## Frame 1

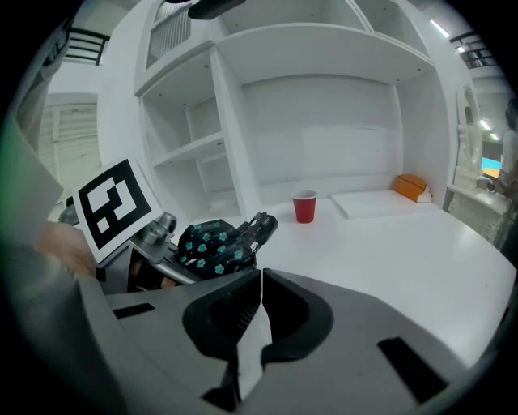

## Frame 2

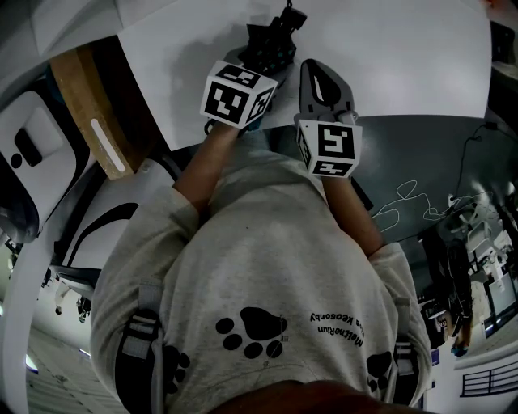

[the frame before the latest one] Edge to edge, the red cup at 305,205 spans 59 millimetres.
